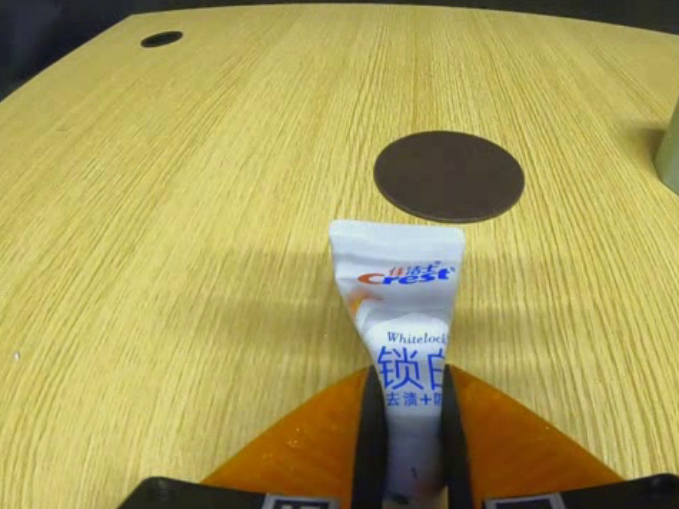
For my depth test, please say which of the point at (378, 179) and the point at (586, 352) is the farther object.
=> the point at (378, 179)
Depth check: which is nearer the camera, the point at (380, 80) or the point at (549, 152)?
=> the point at (549, 152)
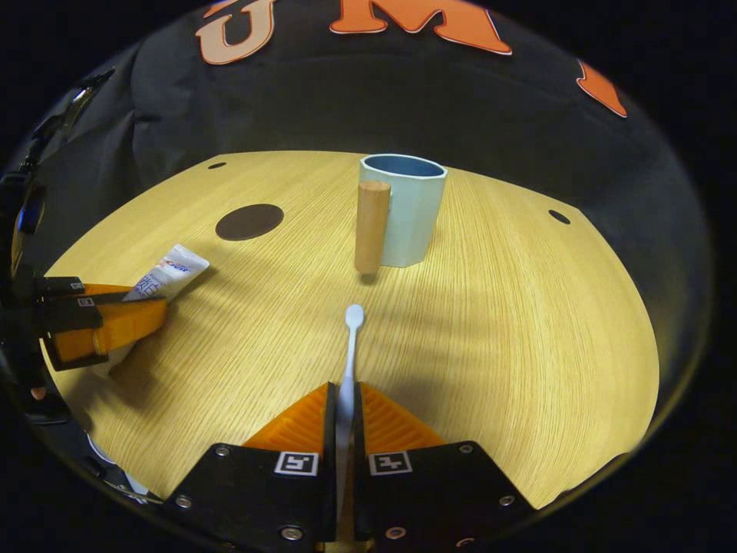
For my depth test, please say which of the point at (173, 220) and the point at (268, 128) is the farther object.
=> the point at (268, 128)
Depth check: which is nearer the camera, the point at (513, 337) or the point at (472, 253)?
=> the point at (513, 337)
